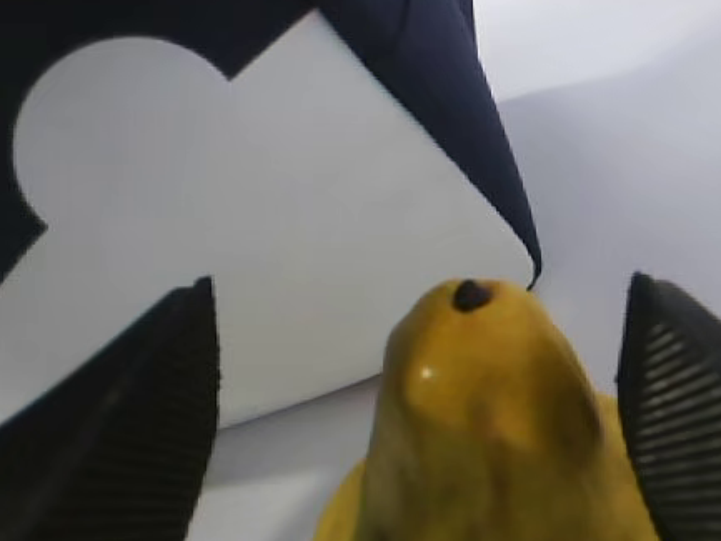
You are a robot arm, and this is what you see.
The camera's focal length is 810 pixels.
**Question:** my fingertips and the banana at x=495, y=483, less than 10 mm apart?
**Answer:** nope

